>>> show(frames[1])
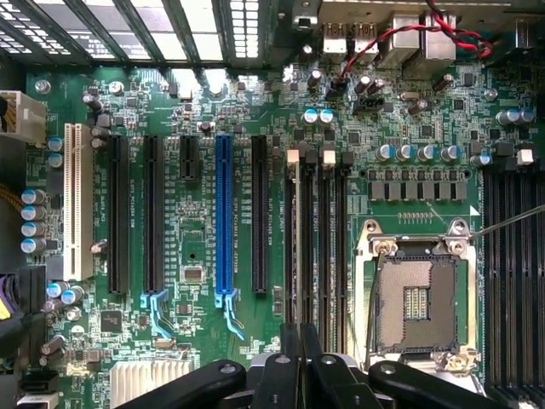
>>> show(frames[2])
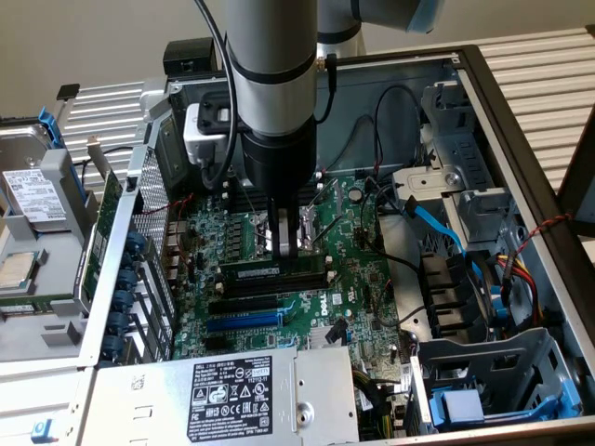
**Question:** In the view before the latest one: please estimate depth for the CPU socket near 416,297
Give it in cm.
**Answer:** 20.4 centimetres.

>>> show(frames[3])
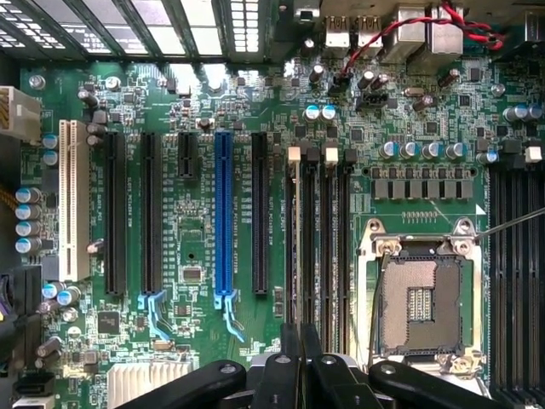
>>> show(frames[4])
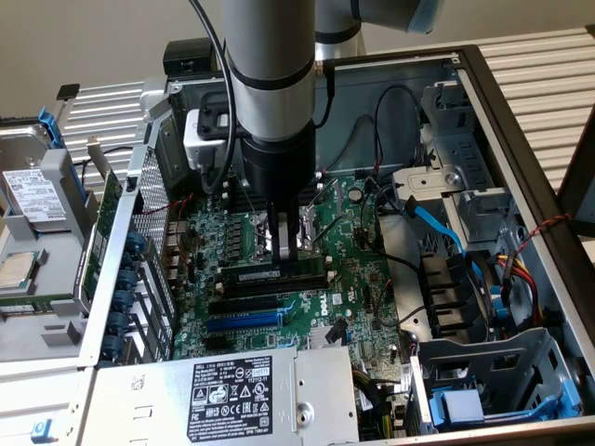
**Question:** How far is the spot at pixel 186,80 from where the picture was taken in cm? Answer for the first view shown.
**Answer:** 20.0 centimetres.

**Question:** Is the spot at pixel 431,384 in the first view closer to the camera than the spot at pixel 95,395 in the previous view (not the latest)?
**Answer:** Yes.

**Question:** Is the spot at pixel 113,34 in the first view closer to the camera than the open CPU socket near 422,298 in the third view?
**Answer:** Yes.

